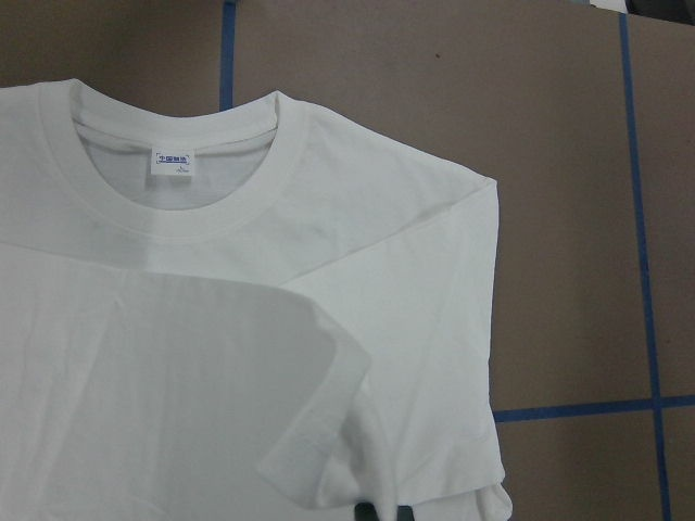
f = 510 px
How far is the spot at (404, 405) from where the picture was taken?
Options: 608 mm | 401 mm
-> 401 mm
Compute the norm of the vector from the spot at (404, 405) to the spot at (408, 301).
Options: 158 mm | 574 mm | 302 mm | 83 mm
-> 83 mm
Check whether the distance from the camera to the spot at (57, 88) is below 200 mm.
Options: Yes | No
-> No
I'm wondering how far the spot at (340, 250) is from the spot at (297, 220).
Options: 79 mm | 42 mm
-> 42 mm
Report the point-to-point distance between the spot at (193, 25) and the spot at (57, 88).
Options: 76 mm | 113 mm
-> 113 mm
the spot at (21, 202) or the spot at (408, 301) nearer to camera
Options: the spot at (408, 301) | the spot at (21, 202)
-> the spot at (21, 202)
